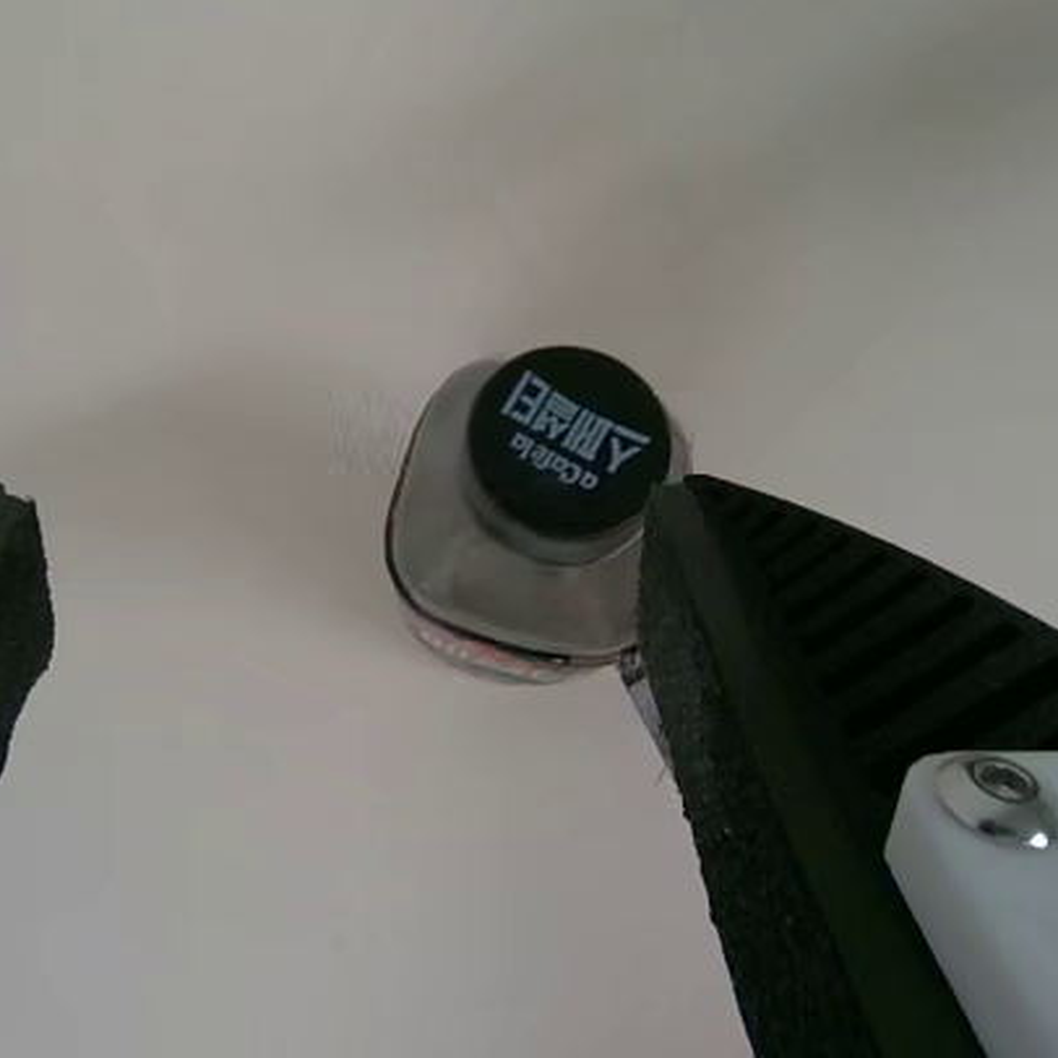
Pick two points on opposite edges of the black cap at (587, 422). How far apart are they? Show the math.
Physical span ~ 3.7 cm
Edge pixels: (501, 509), (637, 373)
Span in pixels = sqrt((637 - 501)**2 + (509 - 373)**2) = 192 px
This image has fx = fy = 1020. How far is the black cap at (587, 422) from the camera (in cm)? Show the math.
Depth = focal length * physical span / span in pixels = 1020 * 3.7 / 192 = 19.7 cm
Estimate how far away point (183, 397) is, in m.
0.369
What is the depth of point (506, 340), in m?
0.374
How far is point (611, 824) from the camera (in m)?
0.321
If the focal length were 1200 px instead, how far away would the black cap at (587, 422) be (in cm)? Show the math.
Depth = focal length * physical span / span in pixels = 1200 * 3.7 / 192 = 23.1 cm
